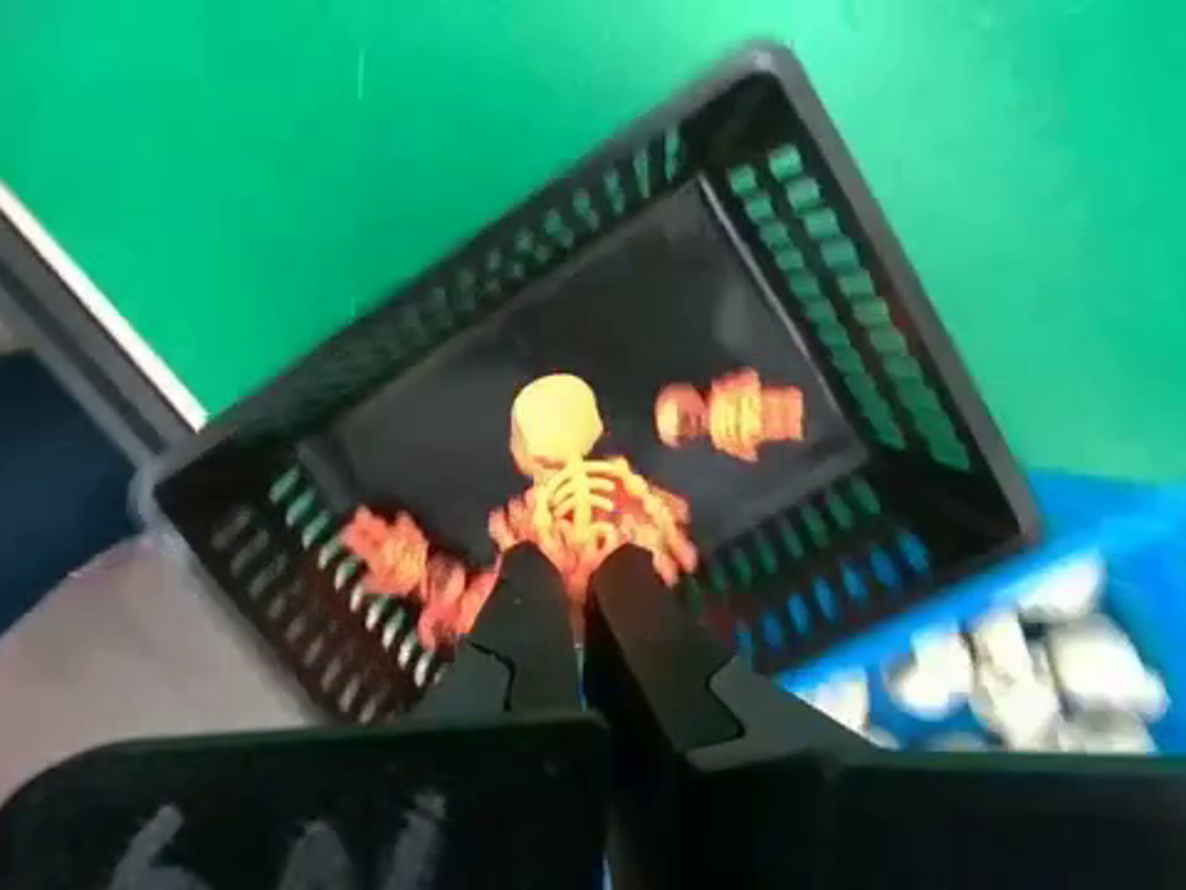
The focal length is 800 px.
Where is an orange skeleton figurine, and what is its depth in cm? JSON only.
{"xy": [747, 416], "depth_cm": 19.1}
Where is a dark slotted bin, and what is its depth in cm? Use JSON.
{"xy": [702, 260], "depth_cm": 19.3}
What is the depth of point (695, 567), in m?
0.21
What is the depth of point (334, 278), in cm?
20.2
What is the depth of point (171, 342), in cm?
20.9
